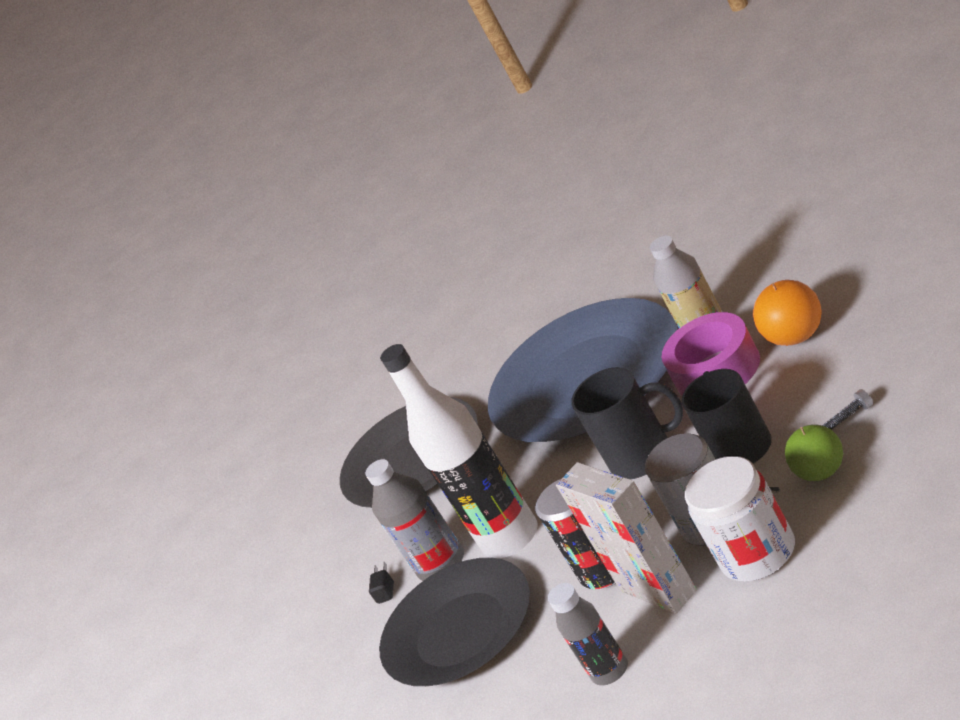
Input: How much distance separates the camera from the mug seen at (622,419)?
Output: Roughly 2.25 m.
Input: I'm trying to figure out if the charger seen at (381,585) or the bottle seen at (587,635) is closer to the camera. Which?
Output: The bottle.
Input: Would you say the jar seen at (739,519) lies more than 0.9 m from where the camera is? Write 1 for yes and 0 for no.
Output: 1
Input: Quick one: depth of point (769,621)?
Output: Roughly 2.02 m.
